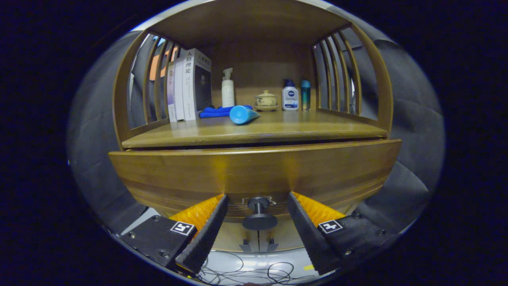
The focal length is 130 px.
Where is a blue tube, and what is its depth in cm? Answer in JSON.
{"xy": [242, 114], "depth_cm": 19.0}
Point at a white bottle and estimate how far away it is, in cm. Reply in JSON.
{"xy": [228, 88], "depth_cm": 39.4}
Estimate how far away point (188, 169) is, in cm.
12.6
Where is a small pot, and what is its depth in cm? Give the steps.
Location: (265, 99)
Endpoints: (255, 98), (276, 98)
Size in pixels = 276 - 255 = 21 px
True size ≈ 6.6 cm
Depth = focal length × true size / size in pixels = 130 × 6.6 / 21 = 40.9 cm
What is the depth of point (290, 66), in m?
0.399
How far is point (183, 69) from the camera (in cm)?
25.4
